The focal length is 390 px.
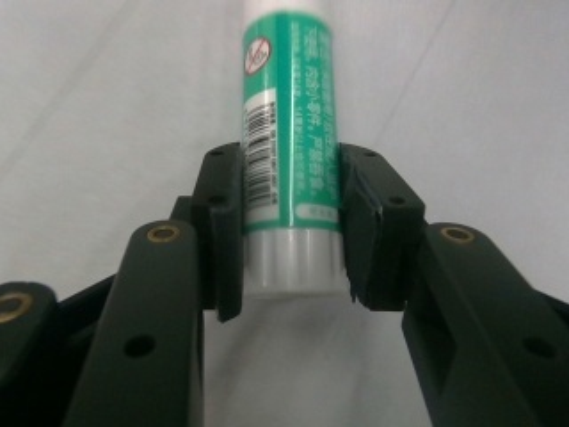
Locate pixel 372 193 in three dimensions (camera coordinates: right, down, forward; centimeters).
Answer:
(1.7, -0.4, 7.7)

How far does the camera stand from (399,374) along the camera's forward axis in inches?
4.42

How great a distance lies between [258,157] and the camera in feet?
0.282

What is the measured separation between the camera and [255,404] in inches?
4.17

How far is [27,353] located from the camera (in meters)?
0.047

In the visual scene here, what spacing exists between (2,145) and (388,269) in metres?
0.116

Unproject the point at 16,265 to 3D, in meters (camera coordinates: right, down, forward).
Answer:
(-0.076, 0.015, 0.105)

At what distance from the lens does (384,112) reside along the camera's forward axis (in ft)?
0.422

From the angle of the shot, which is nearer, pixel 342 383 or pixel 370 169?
pixel 370 169

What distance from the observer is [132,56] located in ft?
0.400

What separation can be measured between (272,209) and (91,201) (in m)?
0.063

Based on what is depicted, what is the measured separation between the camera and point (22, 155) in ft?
0.366

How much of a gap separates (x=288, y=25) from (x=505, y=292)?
72 mm

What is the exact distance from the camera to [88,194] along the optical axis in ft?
0.367

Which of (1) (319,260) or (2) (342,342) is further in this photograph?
(2) (342,342)

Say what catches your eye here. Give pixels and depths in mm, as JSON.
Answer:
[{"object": "glue stick", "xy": [288, 134], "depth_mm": 84}]

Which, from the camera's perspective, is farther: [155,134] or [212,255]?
[155,134]

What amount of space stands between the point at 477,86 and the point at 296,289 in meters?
0.103
